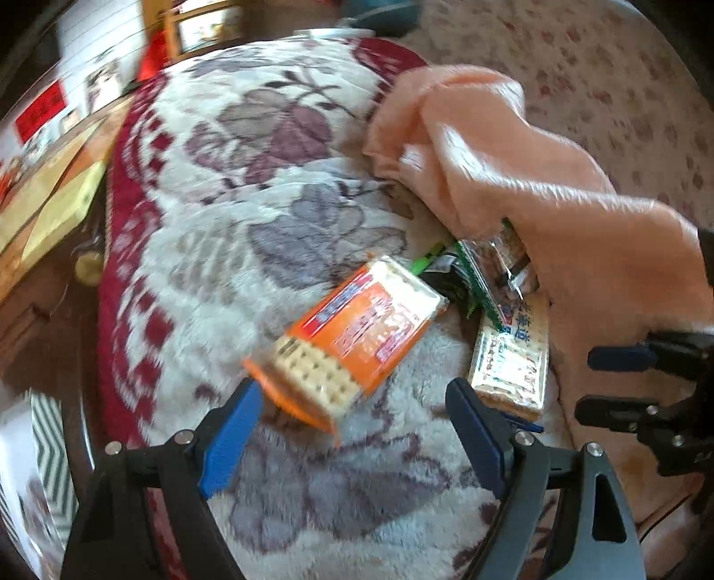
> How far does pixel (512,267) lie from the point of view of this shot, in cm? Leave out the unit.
16.3
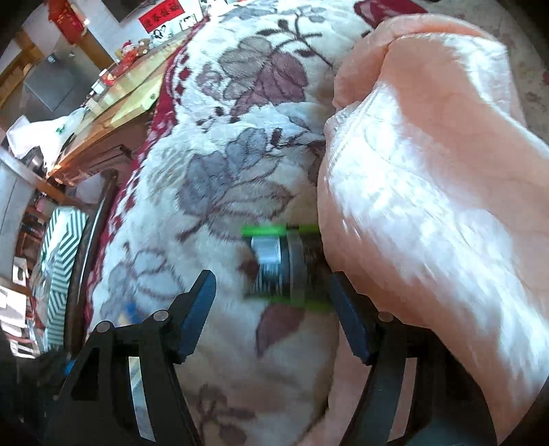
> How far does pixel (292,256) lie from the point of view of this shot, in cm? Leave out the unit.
13.2
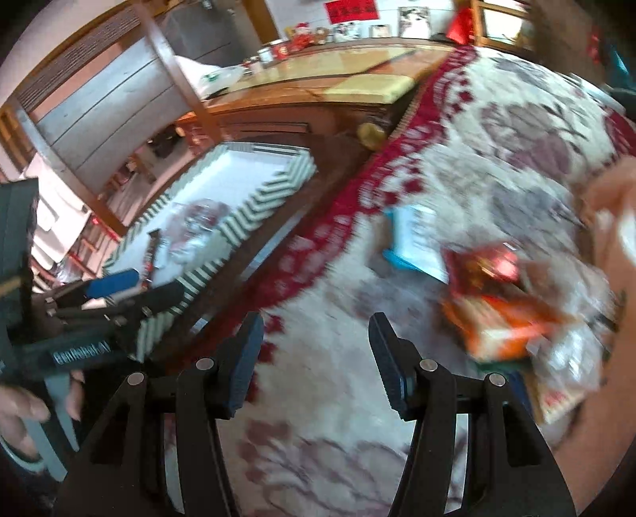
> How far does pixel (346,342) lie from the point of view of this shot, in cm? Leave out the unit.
18.5
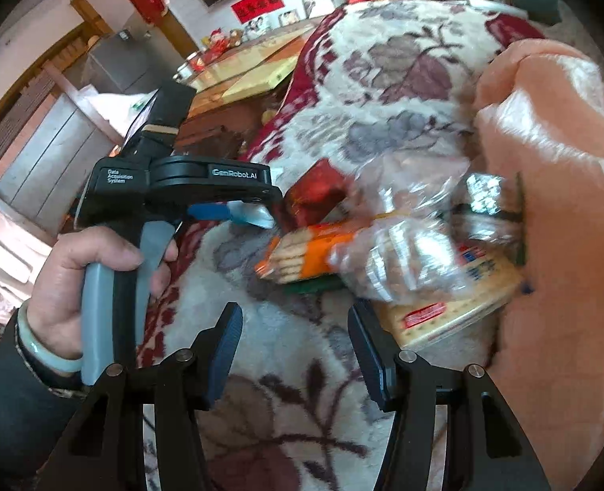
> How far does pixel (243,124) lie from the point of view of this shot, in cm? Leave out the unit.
64.3
